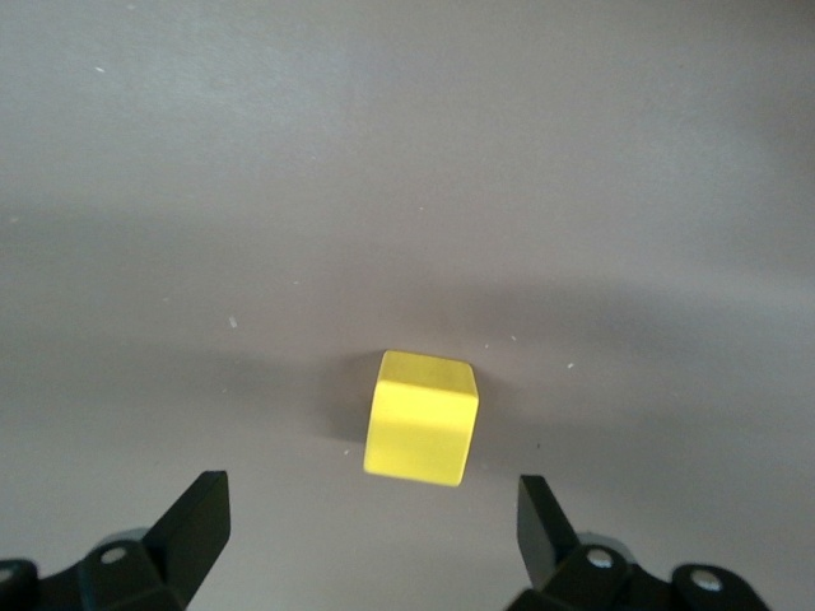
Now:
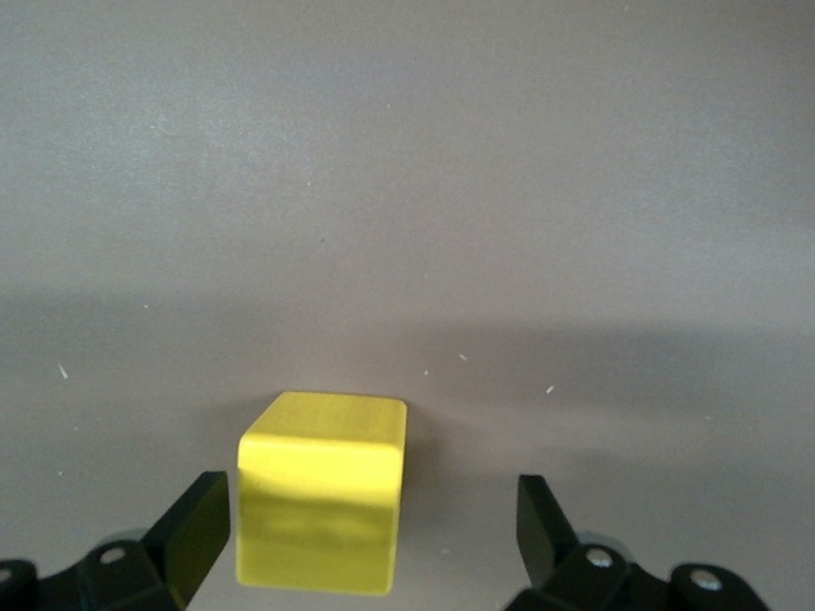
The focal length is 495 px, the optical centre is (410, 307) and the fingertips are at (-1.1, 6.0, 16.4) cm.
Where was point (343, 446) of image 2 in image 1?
[441, 393]
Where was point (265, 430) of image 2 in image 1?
[390, 378]
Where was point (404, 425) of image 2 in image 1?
[474, 382]
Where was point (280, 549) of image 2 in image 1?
[393, 454]
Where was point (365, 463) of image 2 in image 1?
[455, 406]
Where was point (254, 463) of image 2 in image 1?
[383, 400]
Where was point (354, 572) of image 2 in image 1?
[438, 472]
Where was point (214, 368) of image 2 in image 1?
[340, 329]
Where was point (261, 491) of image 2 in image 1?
[386, 418]
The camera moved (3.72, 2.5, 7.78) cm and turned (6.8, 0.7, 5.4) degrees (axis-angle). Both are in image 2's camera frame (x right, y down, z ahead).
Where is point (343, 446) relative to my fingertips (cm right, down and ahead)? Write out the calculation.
In image 1: (441, 393)
Lens distortion: small
With the camera's turn undone = (441, 393) rotated by (-6.8, -0.7, -5.4) degrees = (447, 452)
Disparity in x = 447 - 343 = 104 px
Pixels from centre = 447 - 410 = 37 px
Depth = (focal length × move right - pixels from centre × move ahead) / disparity = (495 × 3.72 - 37 × 7.78) / 104 = (1841.4 - 287.86) / 104 = 1553.54 / 104 = 14.9 cm
Right of the camera = (x - centre x) × depth / focal length = (343 - 410) × 14.9 / 495 = -2.0 cm
Down from the camera = (y - centre y) × depth / focal length = (446 - 307) × 14.9 / 495 = 4.2 cm
Offset = (right, down, depth) - fingertips = (-2.0, 4.2, 14.9) - (-1.1, 6.0, 16.4) = (-0.9, -1.8, -1.5) cm
If I closed now, would that point be between the fingertips? no
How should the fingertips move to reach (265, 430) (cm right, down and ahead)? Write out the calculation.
In image 1: (390, 378)
Lens distortion: small
With the camera's turn undone = (390, 378) rotated by (-6.8, -0.7, -5.4) degrees = (393, 441)
Disparity in x = 393 - 265 = 128 px
Pixels from centre = 393 - 410 = -17 px
Depth = (focal length × move right - pixels from centre × move ahead) / disparity = (495 × 3.72 - (-17) × 7.78) / 128 = (1841.4 - (-132.26)) / 128 = 1973.66 / 128 = 15.4 cm
Right of the camera = (x - centre x) × depth / focal length = (265 - 410) × 15.4 / 495 = -4.5 cm
Down from the camera = (y - centre y) × depth / focal length = (430 - 307) × 15.4 / 495 = 3.8 cm
Offset = (right, down, depth) - fingertips = (-4.5, 3.8, 15.4) - (-1.1, 6.0, 16.4) = (-3.4, -2.2, -1.0) cm
If I closed now, would that point be between the fingertips? no
